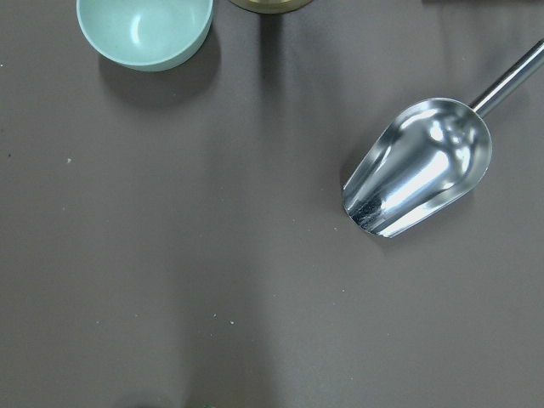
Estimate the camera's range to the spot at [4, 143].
17.0 inches.
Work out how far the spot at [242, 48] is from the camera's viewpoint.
16.8 inches.
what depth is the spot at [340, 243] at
15.8 inches.
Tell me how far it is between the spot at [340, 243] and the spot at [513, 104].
9.0 inches.
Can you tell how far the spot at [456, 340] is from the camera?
15.3 inches.
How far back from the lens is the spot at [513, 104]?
15.9 inches.
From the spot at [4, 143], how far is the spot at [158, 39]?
8.0 inches.
